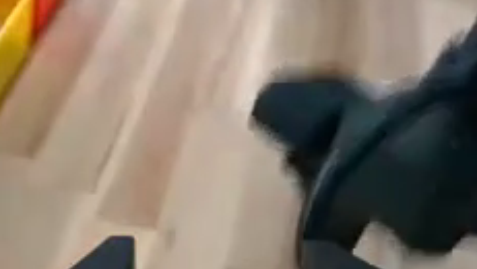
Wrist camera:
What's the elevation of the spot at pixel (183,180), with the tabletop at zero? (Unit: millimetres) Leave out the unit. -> 0
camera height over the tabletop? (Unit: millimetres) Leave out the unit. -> 310
